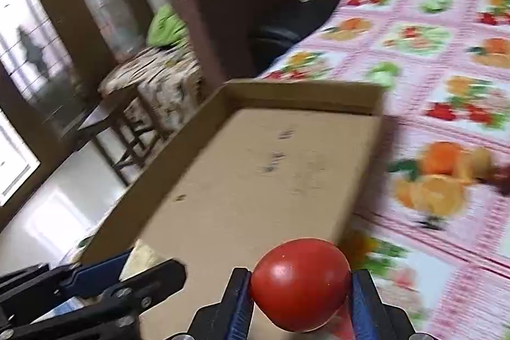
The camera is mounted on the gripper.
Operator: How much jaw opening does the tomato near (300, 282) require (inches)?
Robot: 1.3 inches
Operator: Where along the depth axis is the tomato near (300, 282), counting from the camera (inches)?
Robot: 4.1 inches
